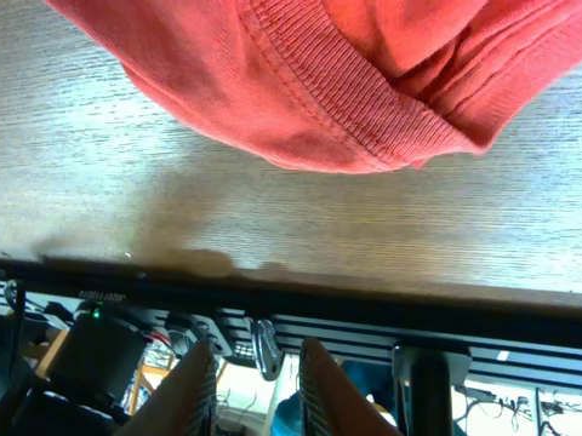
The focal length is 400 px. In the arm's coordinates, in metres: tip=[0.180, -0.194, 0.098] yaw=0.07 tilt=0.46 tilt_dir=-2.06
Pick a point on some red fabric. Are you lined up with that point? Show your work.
Red fabric: at (338, 85)
Where the gripper would land: (326, 112)
Error right in the image ≈ 0.006 m
Error up in the image ≈ 0.036 m
Image right, in the arm's axes = (cos(yaw), sin(yaw)) = (cos(0.07), sin(0.07)) = (0.998, 0.070)
Image up, in the arm's axes = (-sin(yaw), cos(yaw)) = (-0.070, 0.998)
Move = error right × image right + error up × image up = 0.006 × (0.998, 0.070) + 0.036 × (-0.070, 0.998) = (0.003, 0.036) m
Target = tip + move = (0.180, -0.194) + (0.003, 0.036) = (0.183, -0.158) m
Distance to move = √(0.003² + 0.036²) = 0.036 m
Lined up (within 0.02 m)? 0.036 ≥ 0.02, so no
